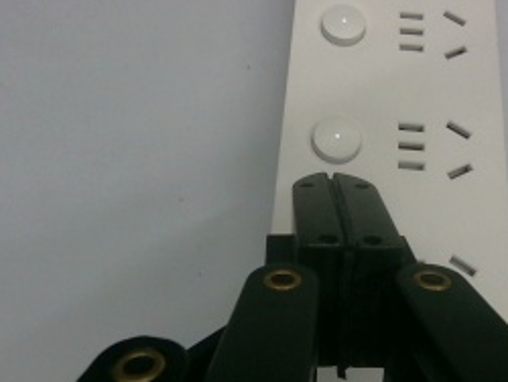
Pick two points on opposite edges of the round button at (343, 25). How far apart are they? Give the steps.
Real size ~ 1.4 cm
Edges: (322, 25), (364, 25)
Size in pixels = 364 - 322 = 42 px
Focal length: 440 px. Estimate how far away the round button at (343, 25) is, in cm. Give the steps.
Distance from the camera = focal length * real size / size in pixels = 440 * 1.4 / 42 = 14.7 cm
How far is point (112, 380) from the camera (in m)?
0.058
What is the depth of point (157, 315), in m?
0.145
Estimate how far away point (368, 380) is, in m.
0.096
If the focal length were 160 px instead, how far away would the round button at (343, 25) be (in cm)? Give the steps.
Distance from the camera = focal length * real size / size in pixels = 160 * 1.4 / 42 = 5.3 cm
